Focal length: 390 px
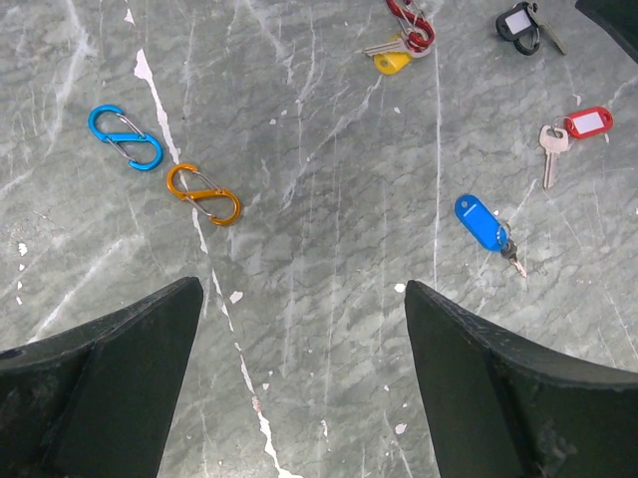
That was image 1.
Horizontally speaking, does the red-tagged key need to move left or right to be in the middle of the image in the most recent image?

left

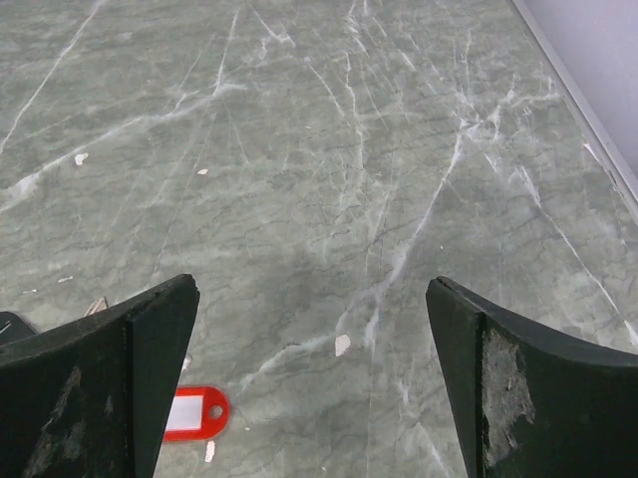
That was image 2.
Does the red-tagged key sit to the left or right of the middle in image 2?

left

